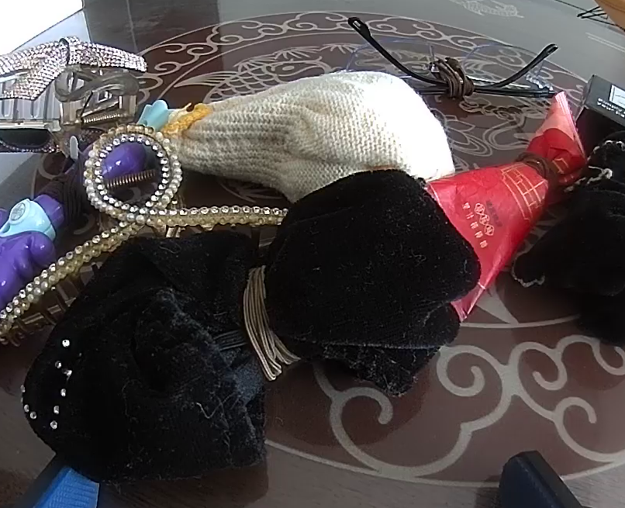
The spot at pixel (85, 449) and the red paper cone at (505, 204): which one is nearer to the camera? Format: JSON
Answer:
{"result": "spot at pixel (85, 449)"}
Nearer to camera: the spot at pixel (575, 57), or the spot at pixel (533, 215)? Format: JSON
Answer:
{"result": "spot at pixel (533, 215)"}
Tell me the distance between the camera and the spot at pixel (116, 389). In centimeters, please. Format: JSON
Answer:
{"result_cm": 8.0}
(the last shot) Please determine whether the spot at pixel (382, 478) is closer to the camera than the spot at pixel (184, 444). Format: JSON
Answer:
{"result": false}
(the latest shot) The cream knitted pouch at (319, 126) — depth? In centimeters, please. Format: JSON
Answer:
{"result_cm": 11.8}
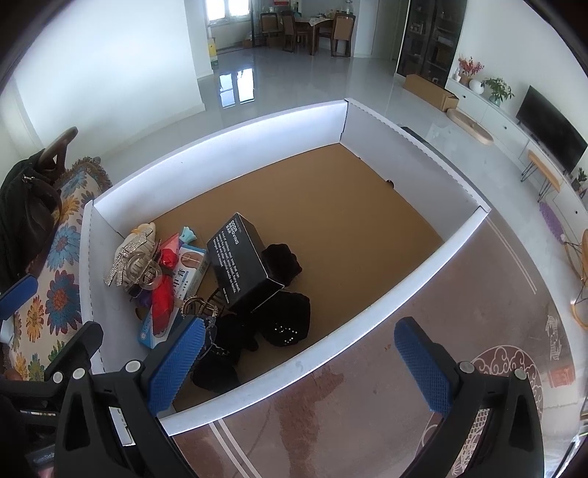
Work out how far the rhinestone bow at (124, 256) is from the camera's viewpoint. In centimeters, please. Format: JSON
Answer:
{"result_cm": 19.7}
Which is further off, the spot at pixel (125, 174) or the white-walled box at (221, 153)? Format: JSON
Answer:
{"result": "spot at pixel (125, 174)"}
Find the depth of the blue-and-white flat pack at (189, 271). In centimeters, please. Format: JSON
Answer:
{"result_cm": 25.0}
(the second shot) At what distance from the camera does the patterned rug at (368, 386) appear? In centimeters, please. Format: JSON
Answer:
{"result_cm": 20.8}
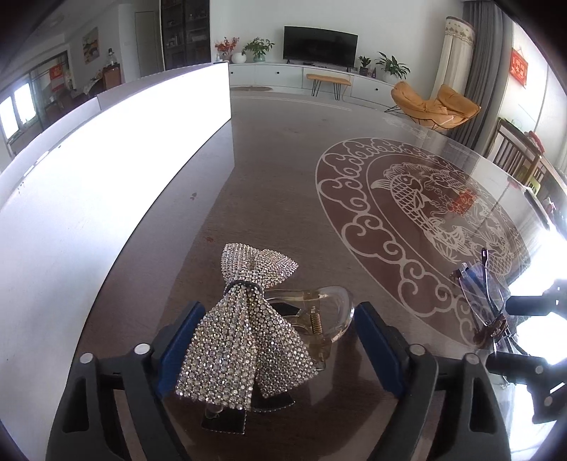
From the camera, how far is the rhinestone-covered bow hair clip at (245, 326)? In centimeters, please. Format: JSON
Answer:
{"result_cm": 7.8}
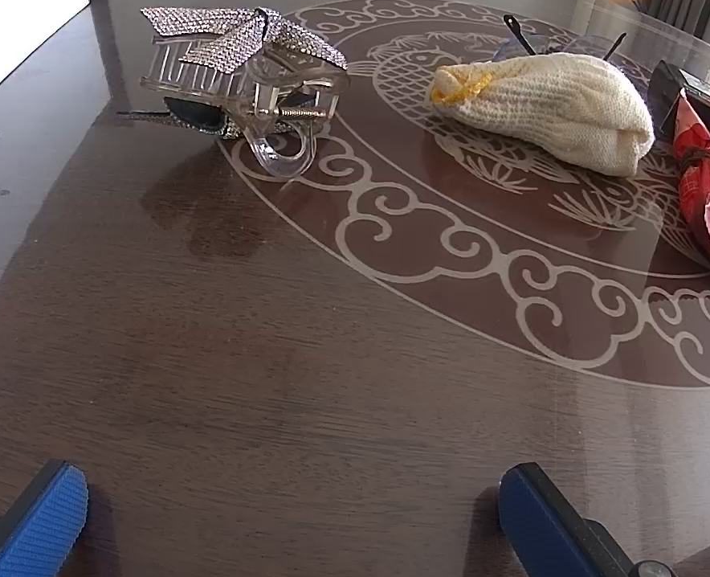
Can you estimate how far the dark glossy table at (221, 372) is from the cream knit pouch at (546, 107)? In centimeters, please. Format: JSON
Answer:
{"result_cm": 16.2}
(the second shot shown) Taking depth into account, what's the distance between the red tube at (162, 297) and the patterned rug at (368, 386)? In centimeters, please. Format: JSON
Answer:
{"result_cm": 24.1}
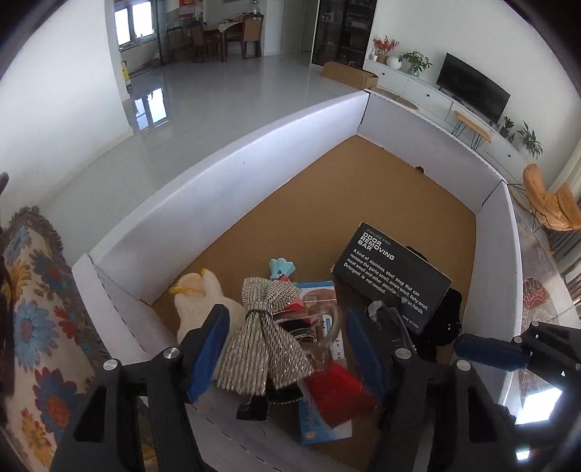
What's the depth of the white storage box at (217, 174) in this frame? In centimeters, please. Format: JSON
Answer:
{"result_cm": 17.2}
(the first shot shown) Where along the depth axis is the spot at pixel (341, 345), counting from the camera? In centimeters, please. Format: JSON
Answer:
{"result_cm": 10.0}
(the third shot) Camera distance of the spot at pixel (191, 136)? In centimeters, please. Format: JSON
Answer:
{"result_cm": 19.9}
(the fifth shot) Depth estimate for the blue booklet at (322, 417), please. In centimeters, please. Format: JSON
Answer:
{"result_cm": 12.9}
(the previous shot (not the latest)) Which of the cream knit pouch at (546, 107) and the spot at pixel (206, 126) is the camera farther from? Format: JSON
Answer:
{"result": "cream knit pouch at (546, 107)"}
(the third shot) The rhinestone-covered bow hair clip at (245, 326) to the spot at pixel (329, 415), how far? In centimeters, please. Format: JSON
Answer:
{"result_cm": 6.2}
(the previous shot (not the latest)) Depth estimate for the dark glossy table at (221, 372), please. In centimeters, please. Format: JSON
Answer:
{"result_cm": 12.6}
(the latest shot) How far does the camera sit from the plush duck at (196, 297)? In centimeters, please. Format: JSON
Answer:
{"result_cm": 17.1}
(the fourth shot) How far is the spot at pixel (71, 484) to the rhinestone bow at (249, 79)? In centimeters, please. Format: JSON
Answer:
{"result_cm": 12.9}
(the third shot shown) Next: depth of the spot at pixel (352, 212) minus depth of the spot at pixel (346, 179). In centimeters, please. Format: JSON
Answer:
{"result_cm": -2.8}
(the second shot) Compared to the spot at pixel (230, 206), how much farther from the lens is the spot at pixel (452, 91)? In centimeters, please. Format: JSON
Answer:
{"result_cm": 139.6}
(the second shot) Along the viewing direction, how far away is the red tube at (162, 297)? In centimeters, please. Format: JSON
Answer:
{"result_cm": 20.6}
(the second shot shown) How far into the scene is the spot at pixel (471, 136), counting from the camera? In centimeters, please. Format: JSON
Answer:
{"result_cm": 162.1}
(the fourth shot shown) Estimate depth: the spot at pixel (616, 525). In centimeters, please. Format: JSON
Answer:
{"result_cm": 10.9}
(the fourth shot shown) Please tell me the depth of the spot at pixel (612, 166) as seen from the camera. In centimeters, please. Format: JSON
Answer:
{"result_cm": 19.1}
